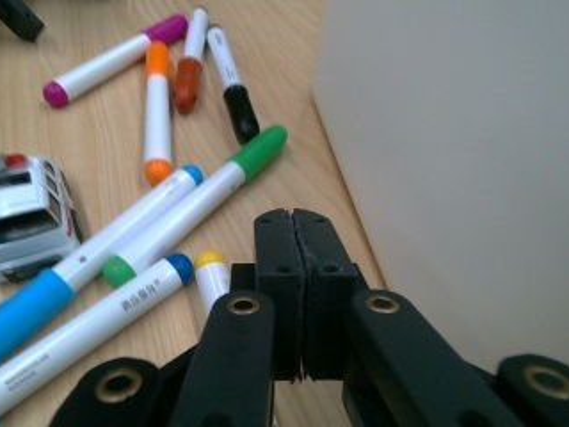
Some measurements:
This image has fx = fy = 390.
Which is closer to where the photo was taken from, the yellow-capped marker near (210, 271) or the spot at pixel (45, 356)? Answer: The spot at pixel (45, 356), I think.
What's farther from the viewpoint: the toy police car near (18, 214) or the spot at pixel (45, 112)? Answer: It would be the spot at pixel (45, 112).
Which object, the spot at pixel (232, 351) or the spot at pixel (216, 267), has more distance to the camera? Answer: Probably the spot at pixel (216, 267).
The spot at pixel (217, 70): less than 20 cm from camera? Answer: Nope
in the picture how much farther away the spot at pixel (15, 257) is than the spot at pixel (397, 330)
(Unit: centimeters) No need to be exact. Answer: Estimated 9 cm.
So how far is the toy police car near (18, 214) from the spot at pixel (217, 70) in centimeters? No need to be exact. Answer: Approximately 18 cm.
